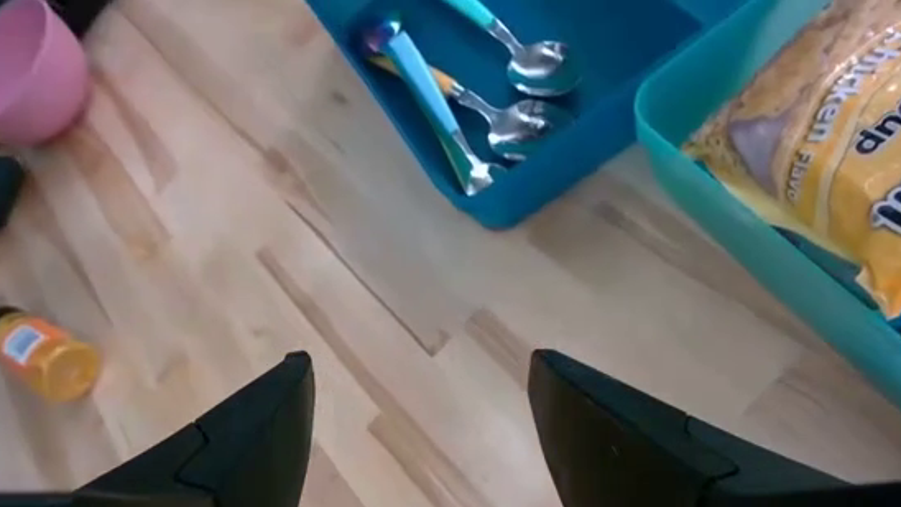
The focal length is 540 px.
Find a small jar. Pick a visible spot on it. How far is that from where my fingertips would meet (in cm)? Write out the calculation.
Where the fingertips would meet: pixel (436, 382), depth ≈ 10.9 cm
Small jar: pixel (55, 361), depth ≈ 39.8 cm
Ahead = object depth - fingertip depth = 39.8 - 10.9 = 28.9 cm
Right of the fingertips ≈ -25.6 cm
Down from the fingertips ≈ 3.4 cm
Straight-line distance = √(ahead² + right² + down²) = √(28.9² + (-25.6)² + 3.4²) = 38.8 cm
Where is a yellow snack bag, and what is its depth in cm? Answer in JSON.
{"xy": [804, 144], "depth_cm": 19.5}
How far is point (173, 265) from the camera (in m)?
0.430
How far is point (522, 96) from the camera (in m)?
0.334
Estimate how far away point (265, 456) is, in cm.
7.3
